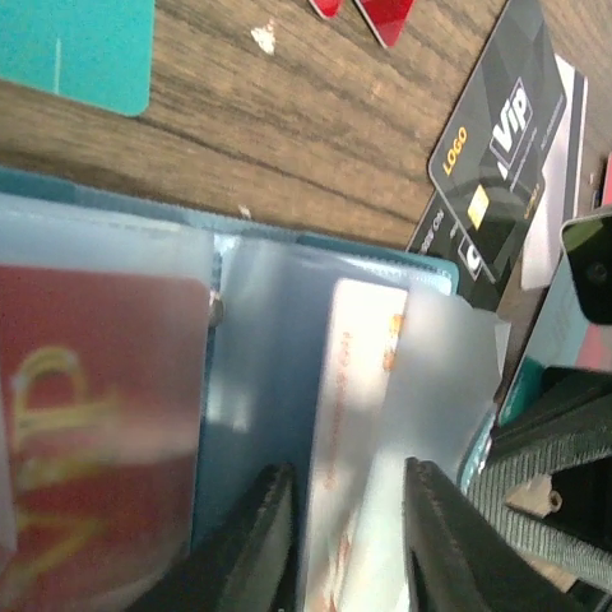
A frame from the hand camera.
> Suppose someone exchanges the positions of the white card at [360, 369] and the red card at [74, 407]; where would the white card at [360, 369] sit relative to the red card at [74, 407] in the photo, right or left?
Left.
> Reading the scene right to left like a line of text, which comes first, the white card at [360, 369] or the red card at [74, 407]?
The white card.
